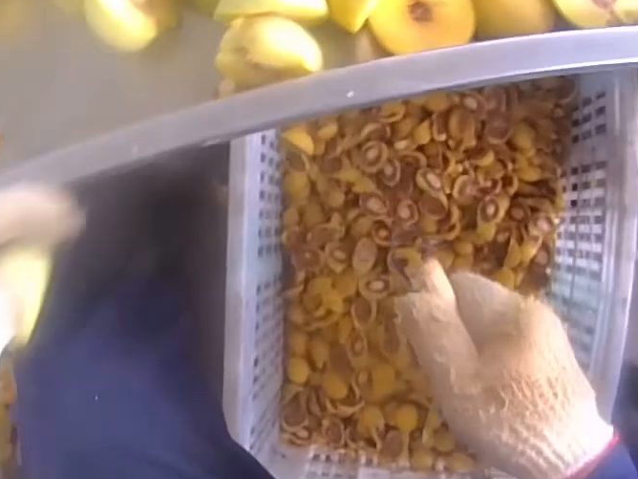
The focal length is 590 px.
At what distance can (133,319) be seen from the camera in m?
0.43

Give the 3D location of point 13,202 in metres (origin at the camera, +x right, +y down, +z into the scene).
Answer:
(-0.146, -0.022, 0.259)

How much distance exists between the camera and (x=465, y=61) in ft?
1.04

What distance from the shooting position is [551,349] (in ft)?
0.97

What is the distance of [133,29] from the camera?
1.105 feet

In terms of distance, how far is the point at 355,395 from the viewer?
2.279 feet

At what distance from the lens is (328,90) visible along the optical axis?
1.052ft

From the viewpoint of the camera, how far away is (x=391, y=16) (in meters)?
0.34

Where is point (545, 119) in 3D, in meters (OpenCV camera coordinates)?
(0.242, -0.134, 0.588)

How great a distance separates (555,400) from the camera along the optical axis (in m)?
0.28

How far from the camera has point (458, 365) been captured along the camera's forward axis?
30.2 centimetres

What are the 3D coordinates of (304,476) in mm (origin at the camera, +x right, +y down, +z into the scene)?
(-13, 275, 650)

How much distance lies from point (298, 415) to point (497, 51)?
0.54 meters
